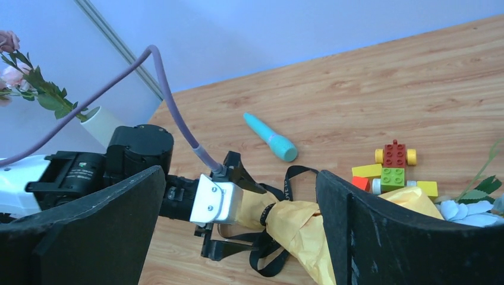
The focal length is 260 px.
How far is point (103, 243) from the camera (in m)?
0.088
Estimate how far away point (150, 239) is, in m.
0.127
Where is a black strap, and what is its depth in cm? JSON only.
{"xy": [261, 240], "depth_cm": 43.3}
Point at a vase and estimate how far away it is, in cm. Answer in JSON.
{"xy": [102, 123], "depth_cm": 68.7}
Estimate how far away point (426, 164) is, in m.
0.423
